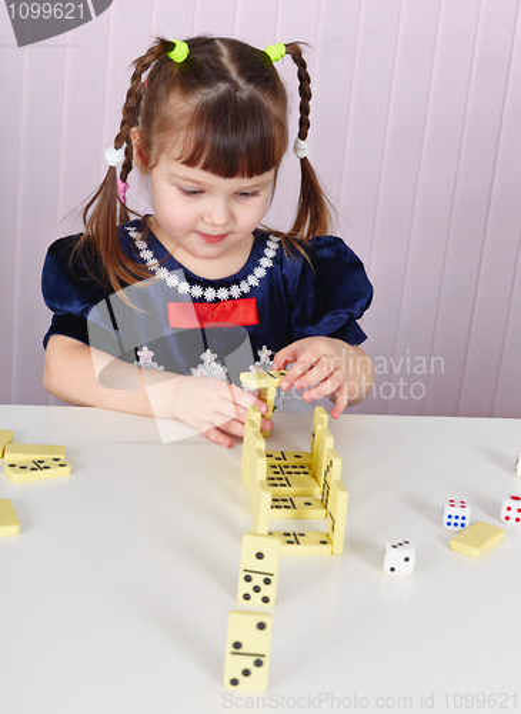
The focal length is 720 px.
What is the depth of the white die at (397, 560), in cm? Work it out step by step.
Opposite edges: (399, 540), (399, 577)
Actual size ~ 3.0 cm
Size in the image = 577 - 540 = 37 px
Depth = focal length * actual size / size in the image = 720 * 3.0 / 37 = 58.4 cm
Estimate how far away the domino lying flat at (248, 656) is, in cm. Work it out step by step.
Opposite edges: (251, 611), (244, 691)
Actual size ~ 5.1 cm
Size in the image = sqrt((251 - 244)**2 + (691 - 611)**2) = 80 px
Depth = focal length * actual size / size in the image = 720 * 5.1 / 80 = 45.9 cm
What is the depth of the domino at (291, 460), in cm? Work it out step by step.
Opposite edges: (266, 458), (311, 459)
Actual size ~ 5.1 cm
Size in the image = sqrt((311 - 266)**2 + (459 - 458)**2) = 45 px
Depth = focal length * actual size / size in the image = 720 * 5.1 / 45 = 81.6 cm
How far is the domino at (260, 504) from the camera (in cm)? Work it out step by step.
Opposite edges: (260, 480), (260, 533)
Actual size ~ 4.8 cm
Size in the image = 533 - 480 = 53 px
Depth = focal length * actual size / size in the image = 720 * 4.8 / 53 = 65.2 cm
